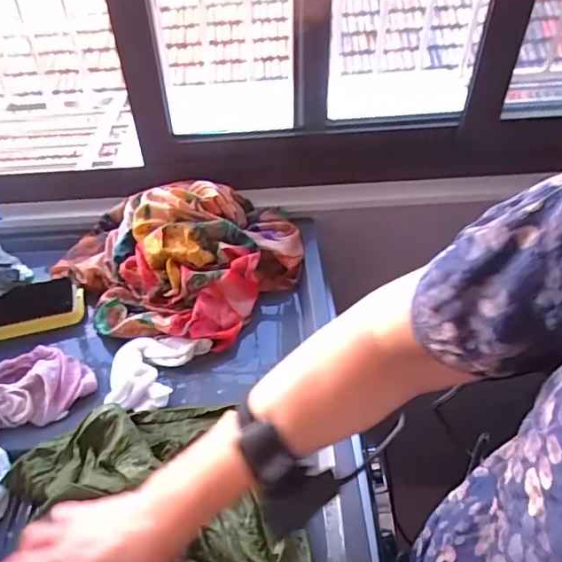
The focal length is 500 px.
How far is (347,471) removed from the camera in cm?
38.4

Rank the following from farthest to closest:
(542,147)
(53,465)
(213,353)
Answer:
1. (542,147)
2. (213,353)
3. (53,465)

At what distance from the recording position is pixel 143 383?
1.753 ft

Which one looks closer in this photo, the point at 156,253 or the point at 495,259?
the point at 495,259

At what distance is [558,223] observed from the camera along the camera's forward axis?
26.2 cm

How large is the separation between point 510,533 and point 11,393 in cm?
48.3

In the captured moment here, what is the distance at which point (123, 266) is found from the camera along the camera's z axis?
0.635 m

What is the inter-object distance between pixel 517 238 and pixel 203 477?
270 millimetres

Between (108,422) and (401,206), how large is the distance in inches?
20.58

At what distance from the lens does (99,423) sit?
18.89 inches

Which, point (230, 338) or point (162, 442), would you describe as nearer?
point (162, 442)

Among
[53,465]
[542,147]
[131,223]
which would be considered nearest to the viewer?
[53,465]

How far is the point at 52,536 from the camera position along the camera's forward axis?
38.5cm

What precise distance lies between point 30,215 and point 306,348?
1.848 feet

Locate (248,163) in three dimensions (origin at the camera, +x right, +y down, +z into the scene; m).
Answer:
(-0.052, -0.169, 0.763)

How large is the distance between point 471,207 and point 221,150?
0.384 m

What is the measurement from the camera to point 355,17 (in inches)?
28.86

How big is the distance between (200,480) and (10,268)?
1.395 ft

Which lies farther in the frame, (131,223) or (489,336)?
(131,223)

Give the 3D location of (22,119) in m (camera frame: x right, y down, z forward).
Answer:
(-0.746, -0.455, 1.434)

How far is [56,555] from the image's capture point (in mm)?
366

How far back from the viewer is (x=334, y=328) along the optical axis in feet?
1.265

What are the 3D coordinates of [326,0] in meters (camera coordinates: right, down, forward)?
(0.092, -0.603, 1.169)
